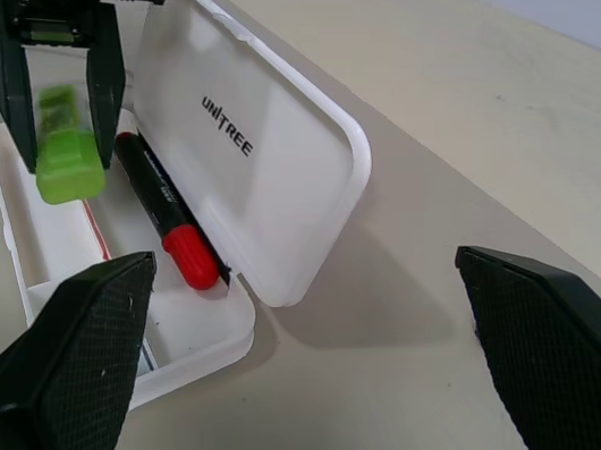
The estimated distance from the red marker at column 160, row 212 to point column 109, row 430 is 6.2 inches.
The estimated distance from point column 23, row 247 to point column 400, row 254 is 7.7 inches.
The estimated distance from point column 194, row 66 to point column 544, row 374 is 8.0 inches.
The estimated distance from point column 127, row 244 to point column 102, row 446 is 6.5 inches.
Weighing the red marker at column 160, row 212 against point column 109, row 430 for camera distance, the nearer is point column 109, row 430.
